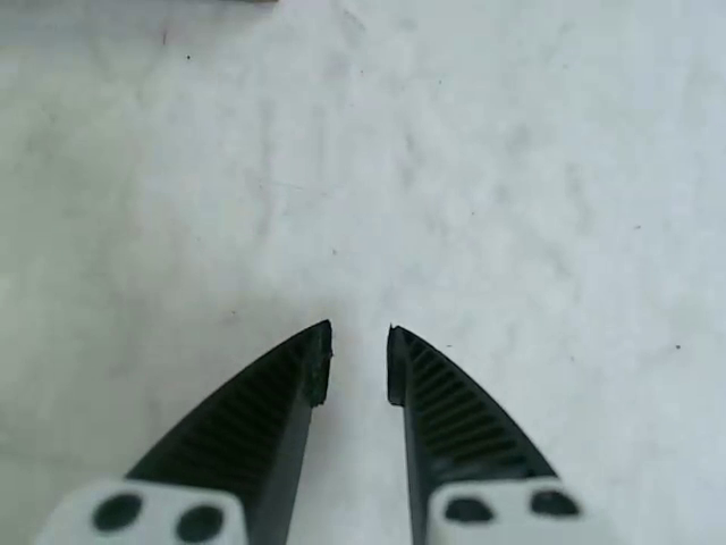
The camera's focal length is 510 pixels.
What's the z-distance of point <546, 208> from the camera?
Answer: Around 17.2 cm.
Need to know the nearer one: point <575, 102> or point <120, 485>.
Answer: Point <120, 485> sits closer.
Please determine how far apart point <546, 208> and point <622, 166> are.
Answer: Close to 3.3 cm.
Say whether point <271, 235> sits closer to the lens than point <239, 474> does.
Answer: No
How far from point <575, 102> is point <120, 485>?
Answer: Best guess: 17.9 cm.
Distance of point <271, 235> relative to point <579, 273>?
Answer: About 10.0 cm.
